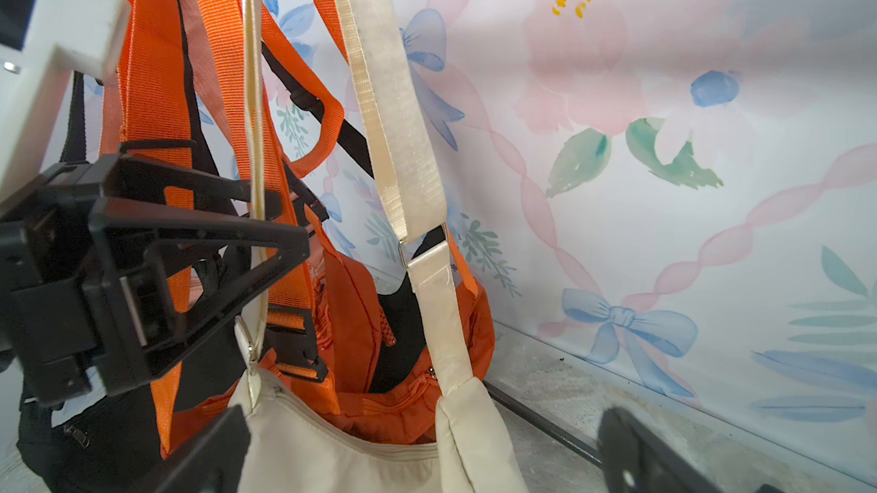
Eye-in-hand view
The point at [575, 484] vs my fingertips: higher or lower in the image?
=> Lower.
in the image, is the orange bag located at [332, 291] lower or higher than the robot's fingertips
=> Higher.
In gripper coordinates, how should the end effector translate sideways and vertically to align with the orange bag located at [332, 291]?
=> 4.0 inches left; 5.3 inches down.
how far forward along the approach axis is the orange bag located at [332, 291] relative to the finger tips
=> About 9.3 inches.
